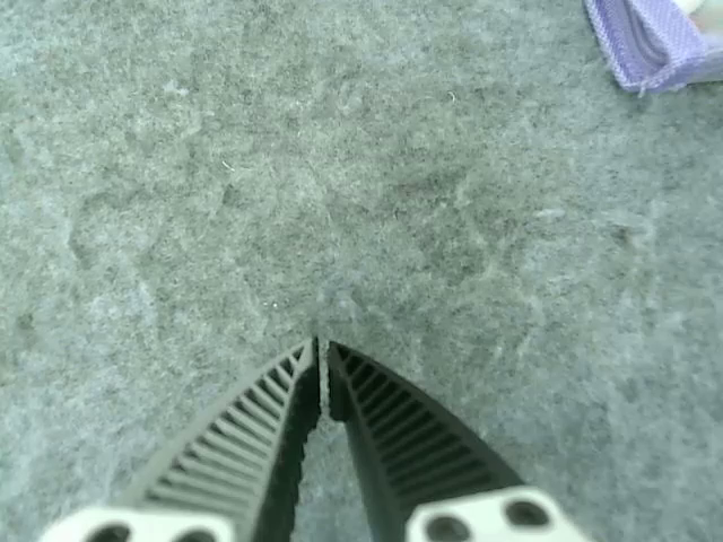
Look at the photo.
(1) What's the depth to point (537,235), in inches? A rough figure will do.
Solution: Approximately 6in
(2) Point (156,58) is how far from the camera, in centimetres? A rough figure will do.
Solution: Approximately 18cm
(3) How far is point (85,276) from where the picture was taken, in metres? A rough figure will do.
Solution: Approximately 0.16m
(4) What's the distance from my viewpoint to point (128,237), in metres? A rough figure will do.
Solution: Approximately 0.16m
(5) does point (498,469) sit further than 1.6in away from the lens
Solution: Yes
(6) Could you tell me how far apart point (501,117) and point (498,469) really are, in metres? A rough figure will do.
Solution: Approximately 0.12m
